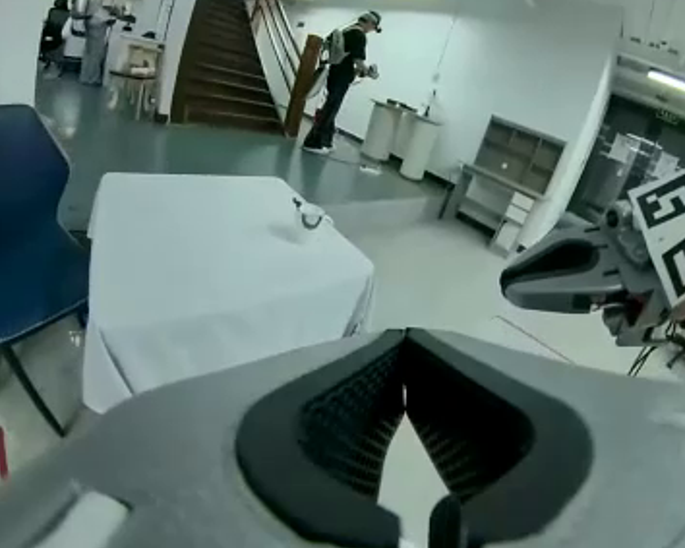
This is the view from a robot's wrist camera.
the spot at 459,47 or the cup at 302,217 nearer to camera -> The cup at 302,217.
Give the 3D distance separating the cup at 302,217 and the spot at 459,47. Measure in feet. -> About 11 ft.
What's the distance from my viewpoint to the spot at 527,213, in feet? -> About 8 ft.
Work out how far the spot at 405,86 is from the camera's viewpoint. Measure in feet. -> About 10 ft.
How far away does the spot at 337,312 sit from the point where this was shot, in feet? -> About 3 ft.
